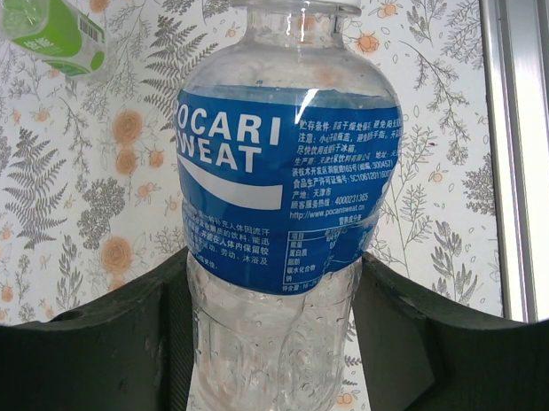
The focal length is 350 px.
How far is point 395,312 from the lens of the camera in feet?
0.28

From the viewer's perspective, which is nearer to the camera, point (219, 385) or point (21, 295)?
point (219, 385)

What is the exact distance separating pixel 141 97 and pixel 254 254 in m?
0.38

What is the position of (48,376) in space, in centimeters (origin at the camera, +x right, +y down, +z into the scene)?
(-3.6, 2.7, 5.4)

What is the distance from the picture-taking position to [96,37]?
38.1 centimetres

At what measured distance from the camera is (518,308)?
0.28 meters

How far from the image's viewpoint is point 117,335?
0.07 metres

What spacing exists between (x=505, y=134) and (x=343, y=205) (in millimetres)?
292

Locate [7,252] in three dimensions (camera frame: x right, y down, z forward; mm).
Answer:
(-333, 59, 427)

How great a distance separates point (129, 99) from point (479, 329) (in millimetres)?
428

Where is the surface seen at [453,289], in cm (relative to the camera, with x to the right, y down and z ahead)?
(15.4, 7.2, 29.6)

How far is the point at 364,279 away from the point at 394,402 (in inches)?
1.53

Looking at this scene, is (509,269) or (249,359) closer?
(249,359)

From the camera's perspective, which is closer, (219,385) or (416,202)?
(219,385)

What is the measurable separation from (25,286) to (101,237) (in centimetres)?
12.2

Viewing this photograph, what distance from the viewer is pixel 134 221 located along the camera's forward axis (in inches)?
15.13

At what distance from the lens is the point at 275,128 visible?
0.07m

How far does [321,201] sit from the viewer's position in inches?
3.06

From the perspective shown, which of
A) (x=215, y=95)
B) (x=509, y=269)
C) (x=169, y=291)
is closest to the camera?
(x=215, y=95)

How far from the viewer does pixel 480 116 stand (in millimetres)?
305

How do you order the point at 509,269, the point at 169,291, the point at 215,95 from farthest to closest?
the point at 509,269 → the point at 169,291 → the point at 215,95

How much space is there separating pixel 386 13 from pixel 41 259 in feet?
1.54

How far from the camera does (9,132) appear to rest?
44.8 centimetres
